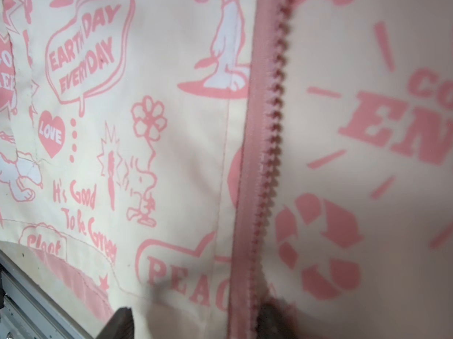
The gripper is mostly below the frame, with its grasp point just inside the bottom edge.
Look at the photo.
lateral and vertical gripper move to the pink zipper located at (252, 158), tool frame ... right by 0.020 m / up by 0.059 m
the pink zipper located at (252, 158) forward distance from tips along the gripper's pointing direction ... 0.015 m
